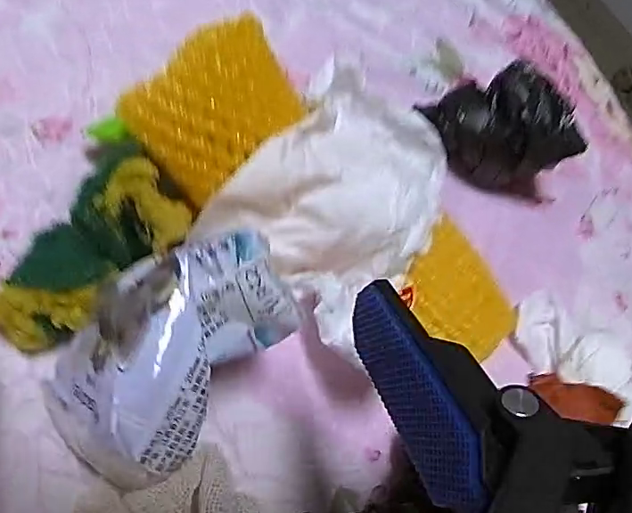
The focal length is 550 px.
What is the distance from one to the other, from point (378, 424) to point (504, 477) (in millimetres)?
115

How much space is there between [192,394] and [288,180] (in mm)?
73

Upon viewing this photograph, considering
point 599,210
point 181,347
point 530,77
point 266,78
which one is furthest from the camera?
point 599,210

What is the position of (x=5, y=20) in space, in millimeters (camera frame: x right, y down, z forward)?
(-134, -102, 197)

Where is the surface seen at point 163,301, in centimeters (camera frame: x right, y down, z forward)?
(-3.4, 1.0, 12.0)

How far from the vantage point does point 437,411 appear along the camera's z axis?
8.8 centimetres

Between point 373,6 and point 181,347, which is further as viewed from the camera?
point 373,6

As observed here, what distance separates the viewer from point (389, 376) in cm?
10.8

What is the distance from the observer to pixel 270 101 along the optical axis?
0.567ft

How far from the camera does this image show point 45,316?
14.4cm

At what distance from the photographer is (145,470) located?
0.118 meters

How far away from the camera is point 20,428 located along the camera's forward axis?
0.140m

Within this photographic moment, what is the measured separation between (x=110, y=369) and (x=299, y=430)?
7.6 centimetres

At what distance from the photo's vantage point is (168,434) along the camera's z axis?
0.389 ft

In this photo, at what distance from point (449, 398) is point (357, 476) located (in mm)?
100

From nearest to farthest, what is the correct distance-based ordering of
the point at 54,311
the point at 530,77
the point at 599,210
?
the point at 54,311, the point at 530,77, the point at 599,210

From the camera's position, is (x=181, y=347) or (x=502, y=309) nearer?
(x=181, y=347)

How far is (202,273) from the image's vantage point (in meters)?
0.125

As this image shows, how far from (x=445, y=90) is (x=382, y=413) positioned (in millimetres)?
165

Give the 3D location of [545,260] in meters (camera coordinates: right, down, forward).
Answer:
(0.107, 0.006, 0.240)

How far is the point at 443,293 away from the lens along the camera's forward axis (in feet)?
0.648

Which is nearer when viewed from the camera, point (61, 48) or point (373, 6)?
point (61, 48)

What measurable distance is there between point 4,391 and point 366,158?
5.43 inches
